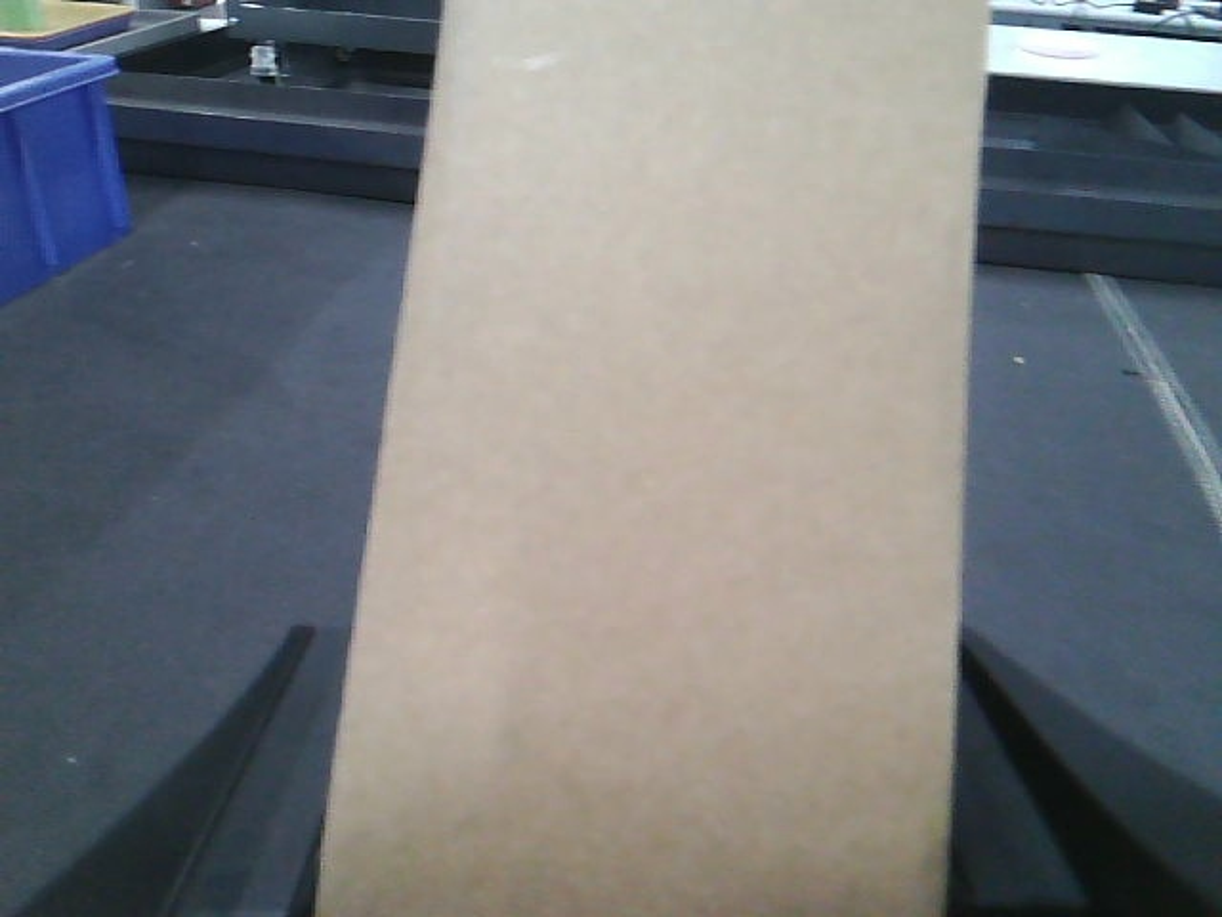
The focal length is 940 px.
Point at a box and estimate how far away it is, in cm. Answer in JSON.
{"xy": [671, 495], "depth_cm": 8.2}
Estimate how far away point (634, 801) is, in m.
0.079
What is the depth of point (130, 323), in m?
0.789
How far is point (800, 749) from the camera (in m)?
0.080
